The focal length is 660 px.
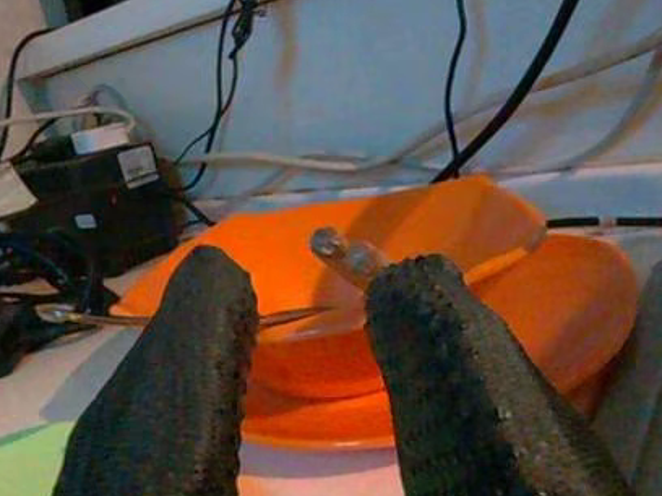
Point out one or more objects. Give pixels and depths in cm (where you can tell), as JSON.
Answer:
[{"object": "orange plate", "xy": [567, 315], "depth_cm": 30.0}, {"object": "orange bowl", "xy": [403, 250]}]

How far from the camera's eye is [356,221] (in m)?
0.375

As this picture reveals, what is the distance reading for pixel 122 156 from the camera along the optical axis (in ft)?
1.859

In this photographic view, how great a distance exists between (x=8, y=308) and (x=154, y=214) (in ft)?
0.600

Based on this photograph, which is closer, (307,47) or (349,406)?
(349,406)

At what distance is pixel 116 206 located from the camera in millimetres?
560

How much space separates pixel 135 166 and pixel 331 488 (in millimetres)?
419

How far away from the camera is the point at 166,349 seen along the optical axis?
0.074 meters

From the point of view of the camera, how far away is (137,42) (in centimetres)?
60.2

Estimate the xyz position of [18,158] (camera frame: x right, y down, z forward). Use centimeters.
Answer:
(-29.8, -8.5, 59.4)

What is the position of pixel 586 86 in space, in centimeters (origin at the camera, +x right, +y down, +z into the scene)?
(15.5, -9.8, 40.8)

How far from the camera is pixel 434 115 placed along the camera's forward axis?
457 mm

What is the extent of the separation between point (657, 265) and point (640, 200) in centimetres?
7.3

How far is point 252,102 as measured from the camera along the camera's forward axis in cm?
54.8

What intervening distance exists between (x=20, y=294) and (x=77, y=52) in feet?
0.981

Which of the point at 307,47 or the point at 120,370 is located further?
the point at 307,47

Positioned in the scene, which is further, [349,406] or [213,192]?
[213,192]

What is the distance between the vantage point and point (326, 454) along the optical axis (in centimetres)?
25.0
